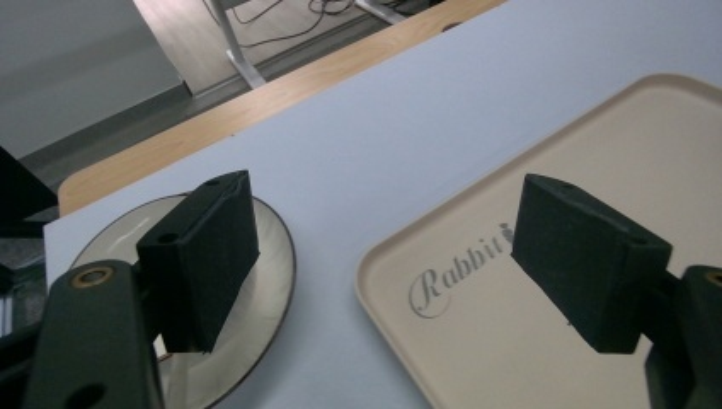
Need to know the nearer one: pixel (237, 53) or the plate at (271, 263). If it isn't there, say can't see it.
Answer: That would be the plate at (271, 263).
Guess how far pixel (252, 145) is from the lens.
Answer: I'd say 38.9 cm.
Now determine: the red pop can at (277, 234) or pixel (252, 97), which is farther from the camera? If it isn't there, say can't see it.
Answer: can't see it
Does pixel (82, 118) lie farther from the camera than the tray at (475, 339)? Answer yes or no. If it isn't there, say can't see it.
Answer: yes
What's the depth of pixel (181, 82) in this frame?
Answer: Close to 161.3 cm.
